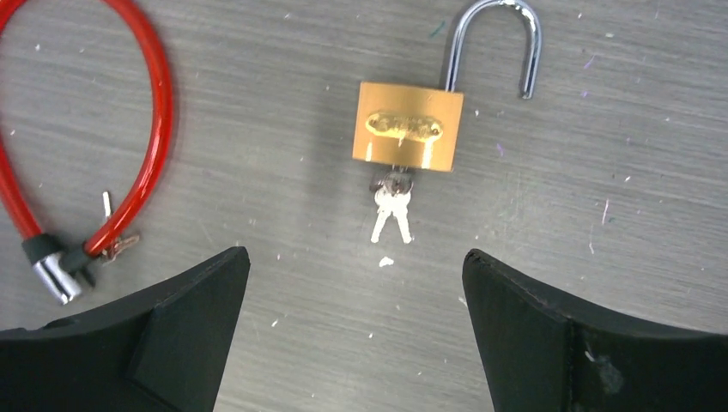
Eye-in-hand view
distance between the point at (468,324) and the brass padlock at (408,128) (centimetres): 15.2
farther one between the brass padlock at (408,128) and the point at (468,324): point at (468,324)
further back: the point at (718,198) or the point at (283,354): point at (283,354)
deeper object, the point at (454,130) vs the point at (432,329): point at (432,329)
viewer distance to the point at (171,22) (centimetres): 26.0
Distance (the point at (283,354), the point at (454,130)) (centimetres): 22.1
3D dist the point at (718,198) to the point at (330,129) (centimetres): 25.6
